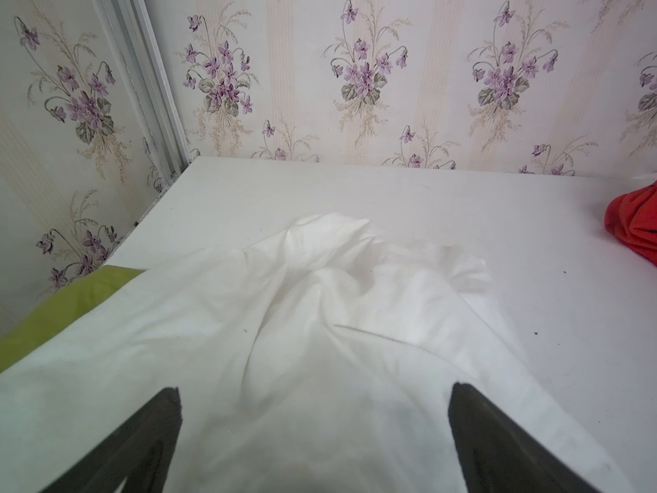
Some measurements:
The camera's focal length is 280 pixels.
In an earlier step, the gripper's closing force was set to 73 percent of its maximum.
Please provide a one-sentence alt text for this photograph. Two dark gripper fingers are positioned over crumpled white fabric on a white surface, with floral wallpaper behind.
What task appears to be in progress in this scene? Handling or folding fabric, apparently
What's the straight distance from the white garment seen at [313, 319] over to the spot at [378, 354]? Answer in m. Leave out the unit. 0.046
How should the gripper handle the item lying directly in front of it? Pinch an edge gently and lift slowly
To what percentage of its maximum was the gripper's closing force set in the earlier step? The gripper's closing force was set to 73 percent of its maximum.
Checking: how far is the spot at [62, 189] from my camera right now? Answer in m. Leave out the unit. 0.307
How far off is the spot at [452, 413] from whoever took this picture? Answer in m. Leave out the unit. 0.097
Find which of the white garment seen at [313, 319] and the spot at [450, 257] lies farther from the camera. spot at [450, 257]
